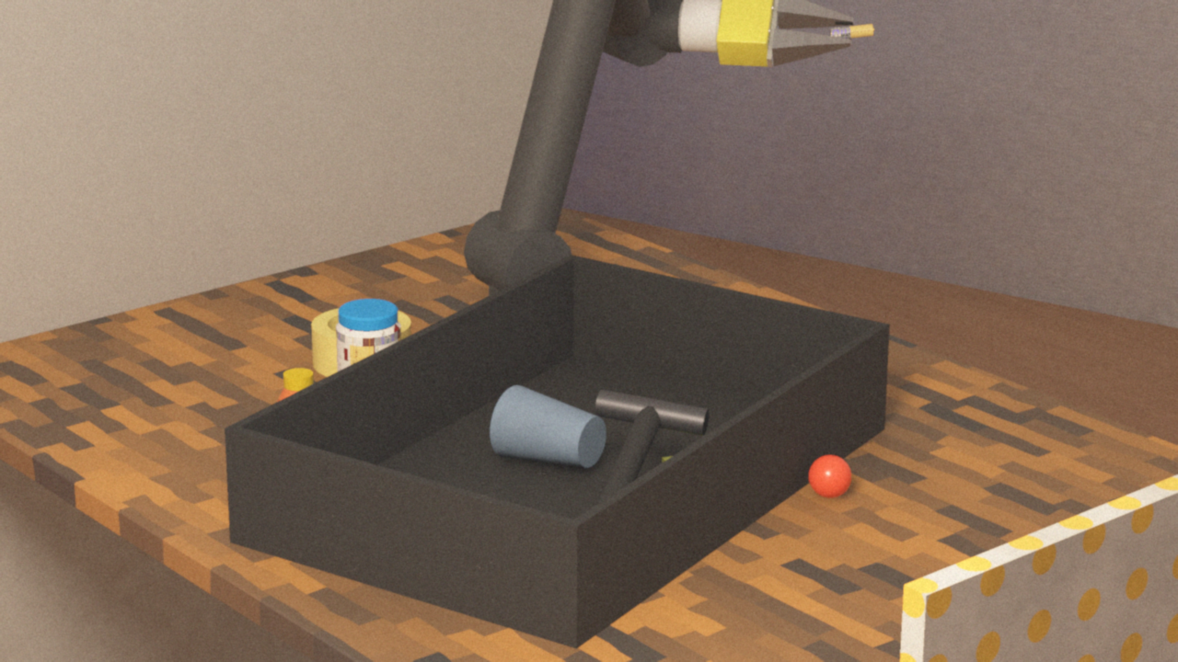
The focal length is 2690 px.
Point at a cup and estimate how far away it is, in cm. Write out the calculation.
Position in the image: (545, 429)
Edge pixels: (491, 418), (606, 433)
Span in pixels = √((606 − 491)² + (433 − 418)²) = 116 px
Actual span ≈ 11.8 cm
Distance = focal length × actual span ÷ span in pixels = 2690 × 11.8 ÷ 116 = 273.6 cm
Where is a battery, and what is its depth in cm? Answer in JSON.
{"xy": [853, 31], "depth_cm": 320.7}
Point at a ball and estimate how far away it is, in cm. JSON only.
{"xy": [829, 476], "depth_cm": 267.7}
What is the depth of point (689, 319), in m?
2.951
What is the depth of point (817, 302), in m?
5.100
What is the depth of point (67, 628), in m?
3.268
